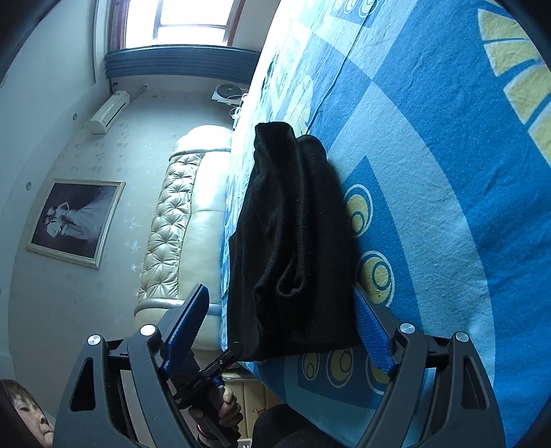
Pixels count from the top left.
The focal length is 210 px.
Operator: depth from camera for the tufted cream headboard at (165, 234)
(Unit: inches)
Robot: about 50.7 in
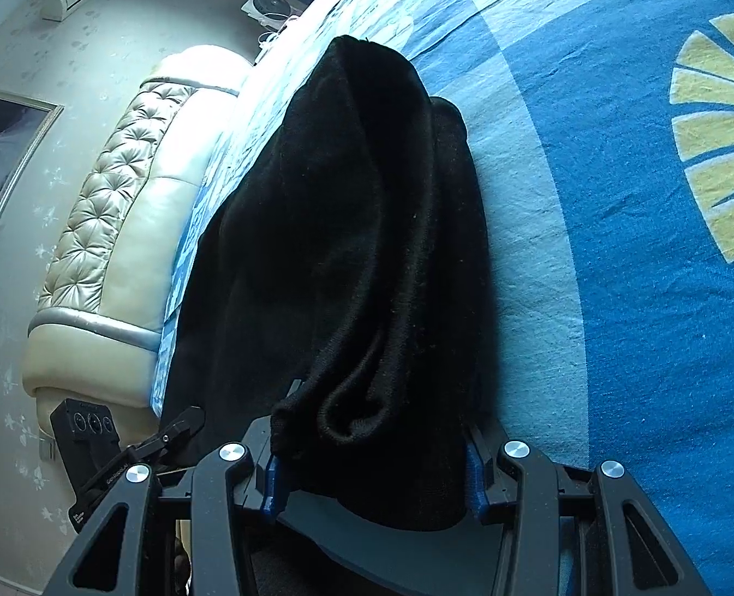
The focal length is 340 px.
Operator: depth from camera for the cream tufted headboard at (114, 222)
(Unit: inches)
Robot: about 39.4 in
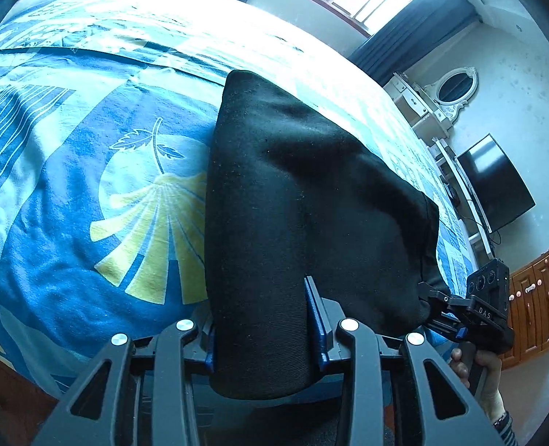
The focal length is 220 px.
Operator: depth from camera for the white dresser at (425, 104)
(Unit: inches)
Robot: about 71.8 in
